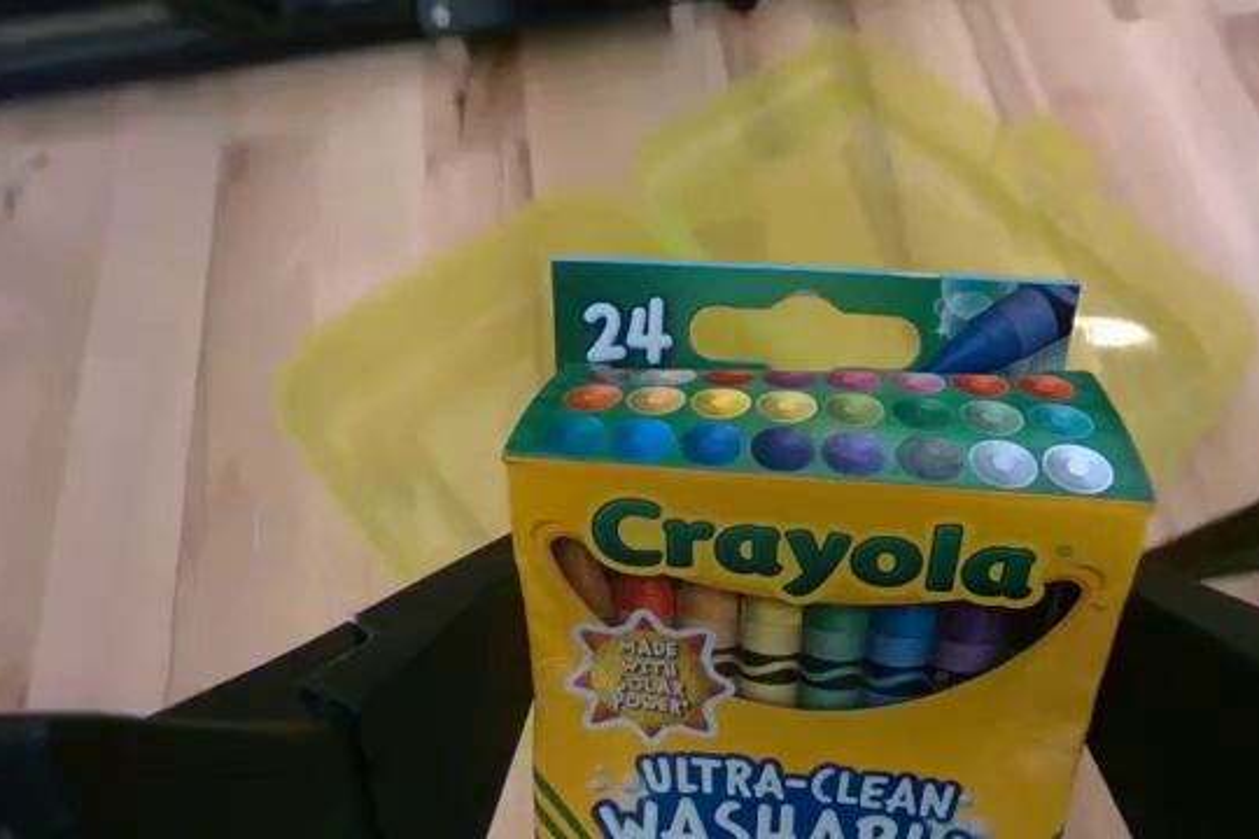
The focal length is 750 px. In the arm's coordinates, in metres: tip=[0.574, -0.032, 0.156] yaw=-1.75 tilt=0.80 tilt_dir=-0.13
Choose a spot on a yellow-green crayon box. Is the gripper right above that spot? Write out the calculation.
Yellow-green crayon box: pixel (817, 560)
Where the gripper would land: (816, 548)
Gap right in the image ≈ -0.001 m
Gap up in the image ≈ -0.010 m
Image right, in the arm's axes = (cos(yaw), sin(yaw)) = (cos(-1.75), sin(-1.75)) = (-0.178, -0.984)
Image up, in the arm's axes = (-sin(yaw), cos(yaw)) = (0.984, -0.178)
Move = gap right · image right + gap up · image up = -0.001 · (-0.178, -0.984) + (-0.010) · (0.984, -0.178) = (-0.010, 0.003) m
Target = tip + move = (0.574, -0.032) + (-0.010, 0.003) = (0.564, -0.029) m
Length of the move = √((-0.010)² + 0.003²) = 0.010 m
Lined up (within 0.02 m)? 0.010 < 0.02, so yes
